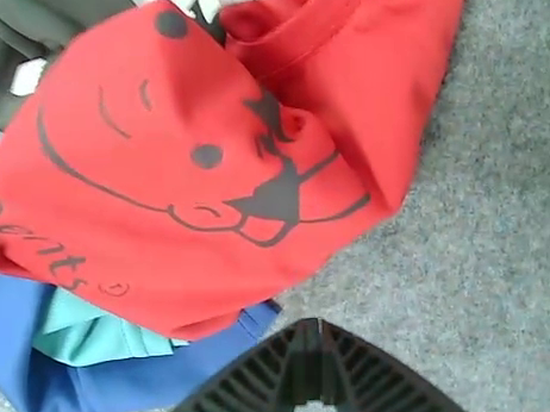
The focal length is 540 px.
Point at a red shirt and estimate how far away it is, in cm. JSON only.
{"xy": [179, 176], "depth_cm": 18.1}
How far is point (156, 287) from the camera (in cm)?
21.8
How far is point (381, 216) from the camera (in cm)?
20.5
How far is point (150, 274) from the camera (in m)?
0.213
